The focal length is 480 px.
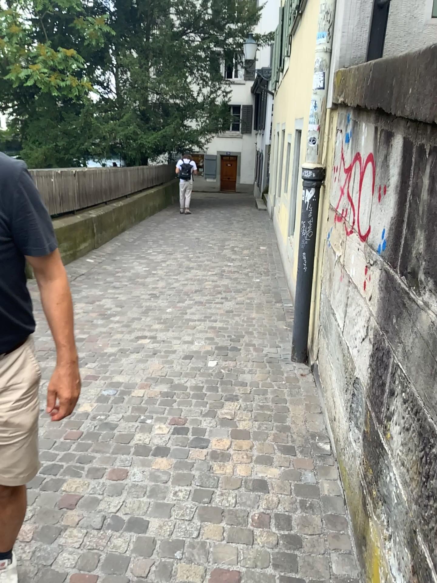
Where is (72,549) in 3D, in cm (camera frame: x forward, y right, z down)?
(177, -53, 96)

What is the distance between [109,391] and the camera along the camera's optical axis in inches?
118

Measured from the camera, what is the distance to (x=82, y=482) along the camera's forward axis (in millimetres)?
2139

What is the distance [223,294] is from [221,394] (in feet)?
6.78

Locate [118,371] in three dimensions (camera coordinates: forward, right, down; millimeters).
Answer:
(3303, -677, 587)

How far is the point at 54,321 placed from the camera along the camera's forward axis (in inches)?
52.7

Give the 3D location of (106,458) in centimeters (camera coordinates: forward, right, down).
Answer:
(232, -53, 82)

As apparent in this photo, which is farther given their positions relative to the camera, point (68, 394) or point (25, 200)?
point (68, 394)

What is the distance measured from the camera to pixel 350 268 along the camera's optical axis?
6.49ft

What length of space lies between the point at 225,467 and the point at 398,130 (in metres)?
1.63

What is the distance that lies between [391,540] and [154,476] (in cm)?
122

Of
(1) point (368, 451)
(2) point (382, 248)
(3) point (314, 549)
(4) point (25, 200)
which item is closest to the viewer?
(4) point (25, 200)

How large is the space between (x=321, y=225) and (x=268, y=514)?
1721mm

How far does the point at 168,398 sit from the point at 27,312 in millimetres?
1794

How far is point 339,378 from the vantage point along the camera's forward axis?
240 cm

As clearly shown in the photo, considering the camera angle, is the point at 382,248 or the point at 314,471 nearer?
the point at 382,248

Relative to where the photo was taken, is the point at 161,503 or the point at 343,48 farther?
the point at 343,48

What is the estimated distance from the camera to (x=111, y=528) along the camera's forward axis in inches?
74.0

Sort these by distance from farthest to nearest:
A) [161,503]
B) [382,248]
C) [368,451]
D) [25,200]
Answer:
1. [161,503]
2. [368,451]
3. [382,248]
4. [25,200]

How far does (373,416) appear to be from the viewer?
1.58 metres

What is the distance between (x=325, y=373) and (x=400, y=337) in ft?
4.71

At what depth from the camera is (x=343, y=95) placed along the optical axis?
2.36 m

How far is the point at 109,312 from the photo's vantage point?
4.41m
